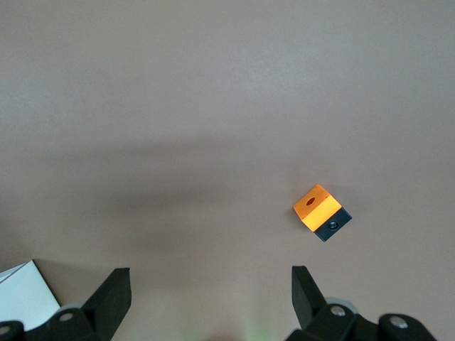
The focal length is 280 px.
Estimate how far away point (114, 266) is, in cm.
61.8
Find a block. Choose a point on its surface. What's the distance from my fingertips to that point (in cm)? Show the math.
Where the fingertips would meet: at (211, 271), depth ≈ 16.4 cm
Block: at (318, 209), depth ≈ 50.8 cm
Ahead = object depth − fingertip depth = 50.8 − 16.4 = 34.4 cm
Right of the fingertips ≈ 17.5 cm
Down from the fingertips ≈ 1.1 cm
Distance = √(ahead² + right² + down²) = √(34.4² + 17.5² + 1.1²) = 38.6 cm
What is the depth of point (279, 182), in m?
0.572
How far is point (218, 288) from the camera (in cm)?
63.4
